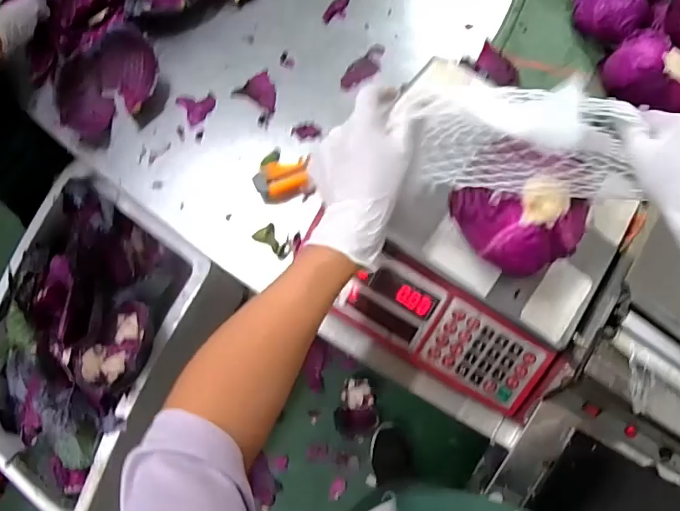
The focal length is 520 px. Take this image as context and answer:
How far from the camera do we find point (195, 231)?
62.1 cm

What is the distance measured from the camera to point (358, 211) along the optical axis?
0.391 m

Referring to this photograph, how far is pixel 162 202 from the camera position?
2.089 ft

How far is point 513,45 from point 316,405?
990mm

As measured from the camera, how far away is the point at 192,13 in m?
0.700

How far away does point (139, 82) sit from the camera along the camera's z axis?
2.214 feet

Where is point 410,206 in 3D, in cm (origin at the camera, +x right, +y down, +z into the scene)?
(6.7, -4.7, 49.8)

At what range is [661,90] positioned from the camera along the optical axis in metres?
0.530

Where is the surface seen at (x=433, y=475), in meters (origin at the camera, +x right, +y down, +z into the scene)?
(0.229, 0.585, 1.277)

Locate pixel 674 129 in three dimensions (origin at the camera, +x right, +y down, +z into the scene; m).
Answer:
(0.238, -0.103, 0.317)

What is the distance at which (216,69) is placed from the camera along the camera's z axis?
26.81 inches

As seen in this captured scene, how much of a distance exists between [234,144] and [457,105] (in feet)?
1.143

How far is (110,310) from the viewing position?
0.824m

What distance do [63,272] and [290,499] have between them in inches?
34.53

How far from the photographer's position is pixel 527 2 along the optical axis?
2.185 feet
